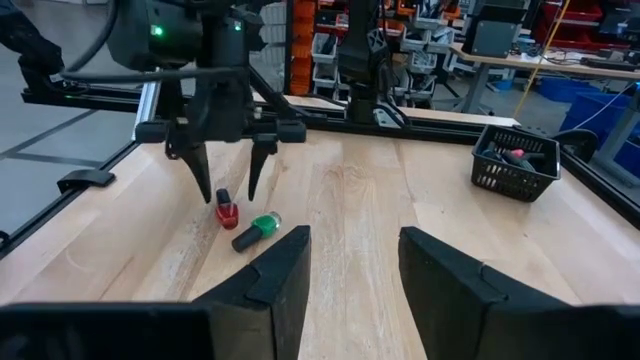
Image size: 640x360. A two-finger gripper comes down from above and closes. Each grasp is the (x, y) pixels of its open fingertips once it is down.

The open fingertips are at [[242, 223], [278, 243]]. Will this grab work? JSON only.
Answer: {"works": true}

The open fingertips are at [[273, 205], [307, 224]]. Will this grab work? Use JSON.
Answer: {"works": false, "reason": "misses"}

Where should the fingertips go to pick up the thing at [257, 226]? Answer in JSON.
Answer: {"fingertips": [[246, 224], [274, 242]]}

